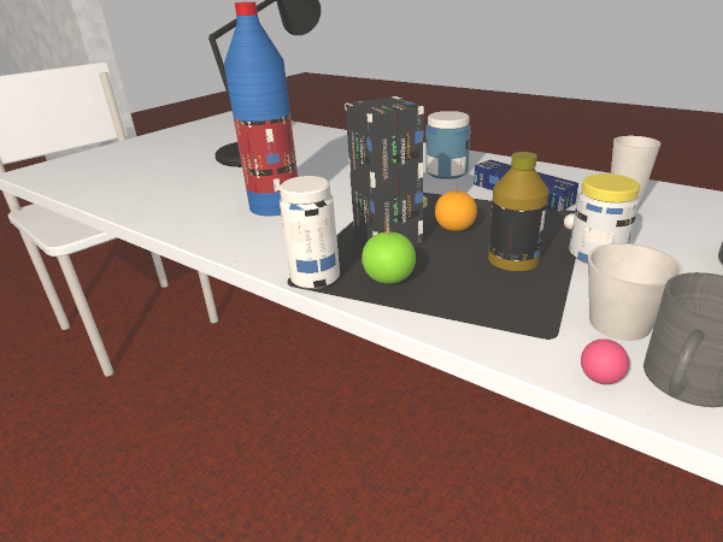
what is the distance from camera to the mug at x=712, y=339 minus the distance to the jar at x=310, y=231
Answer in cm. -19.7
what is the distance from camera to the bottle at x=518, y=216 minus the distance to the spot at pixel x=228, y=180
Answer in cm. -40.5
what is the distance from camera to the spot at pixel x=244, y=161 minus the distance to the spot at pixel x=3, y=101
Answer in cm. -77.2
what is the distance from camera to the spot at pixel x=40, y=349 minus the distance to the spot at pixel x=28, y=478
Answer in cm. 47.9
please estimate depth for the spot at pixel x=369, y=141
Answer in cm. 65.4
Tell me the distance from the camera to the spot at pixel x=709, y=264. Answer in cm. 66.7
